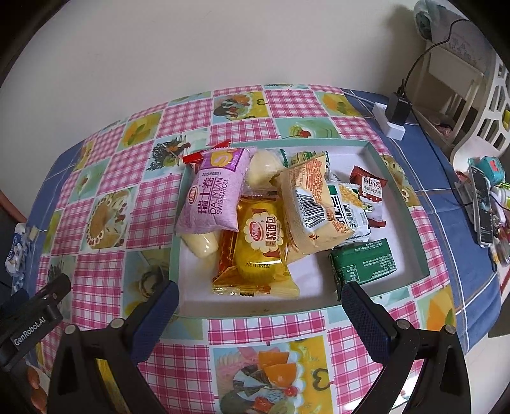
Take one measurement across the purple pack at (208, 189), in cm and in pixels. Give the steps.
True size ≈ 4.7 cm
Endpoints: (190, 187), (240, 195)
Size in pixels = √((240 − 190)² + (195 − 187)²) = 51 px
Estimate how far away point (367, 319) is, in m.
0.072
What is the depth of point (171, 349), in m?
0.169
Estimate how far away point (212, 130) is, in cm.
34.1
